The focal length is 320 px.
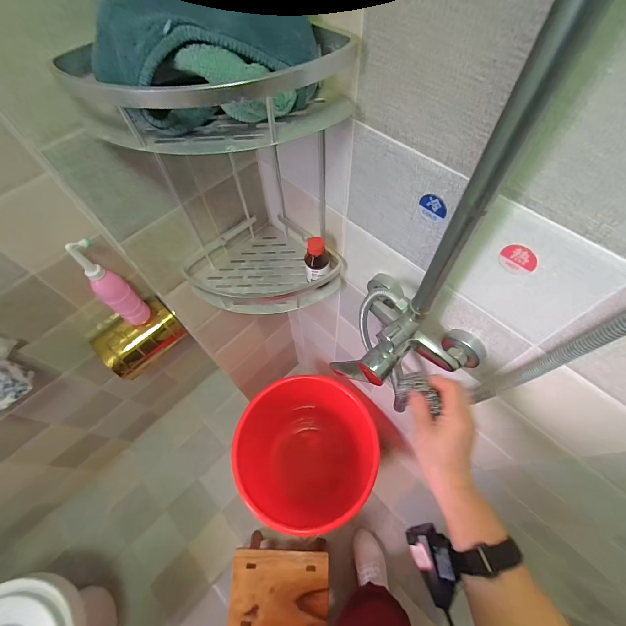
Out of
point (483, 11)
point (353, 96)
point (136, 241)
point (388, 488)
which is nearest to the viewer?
point (483, 11)

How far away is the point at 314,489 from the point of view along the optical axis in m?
1.231

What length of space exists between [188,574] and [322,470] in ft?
1.811

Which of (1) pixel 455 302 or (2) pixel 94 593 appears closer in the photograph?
(1) pixel 455 302

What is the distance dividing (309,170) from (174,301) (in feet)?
1.200

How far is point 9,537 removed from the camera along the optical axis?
1.021 metres

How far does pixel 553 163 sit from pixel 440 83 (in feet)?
0.362

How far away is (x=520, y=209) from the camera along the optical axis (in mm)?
289

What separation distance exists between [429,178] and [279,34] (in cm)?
19.4

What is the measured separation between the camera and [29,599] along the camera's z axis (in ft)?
2.527

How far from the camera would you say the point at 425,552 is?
13.69 inches

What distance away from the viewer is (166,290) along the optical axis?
0.605 m

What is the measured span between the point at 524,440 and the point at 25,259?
97.3cm

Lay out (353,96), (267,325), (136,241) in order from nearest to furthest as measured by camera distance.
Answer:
1. (353,96)
2. (136,241)
3. (267,325)

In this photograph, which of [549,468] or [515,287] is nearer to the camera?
[515,287]

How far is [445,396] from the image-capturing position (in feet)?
1.280

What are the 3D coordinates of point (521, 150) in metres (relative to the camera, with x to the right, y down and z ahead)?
(0.134, -0.104, 0.206)

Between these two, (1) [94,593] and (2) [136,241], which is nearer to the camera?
(2) [136,241]

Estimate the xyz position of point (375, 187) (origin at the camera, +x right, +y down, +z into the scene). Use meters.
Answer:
(0.078, -0.157, 0.404)

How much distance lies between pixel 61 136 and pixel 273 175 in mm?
289

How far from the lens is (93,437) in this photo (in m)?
1.103

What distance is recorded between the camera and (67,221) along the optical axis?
0.690 m

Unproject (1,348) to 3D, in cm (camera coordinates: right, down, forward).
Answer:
(-67.0, 7.7, 69.1)
